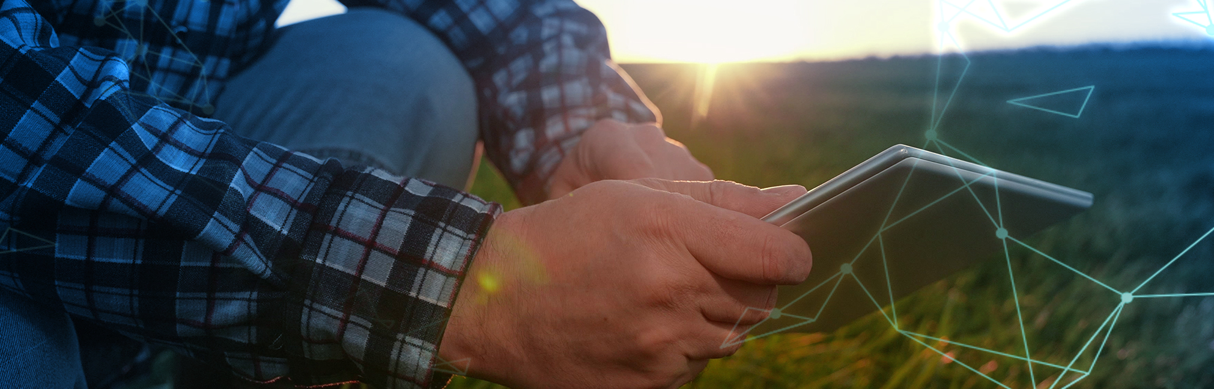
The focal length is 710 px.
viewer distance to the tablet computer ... 14in
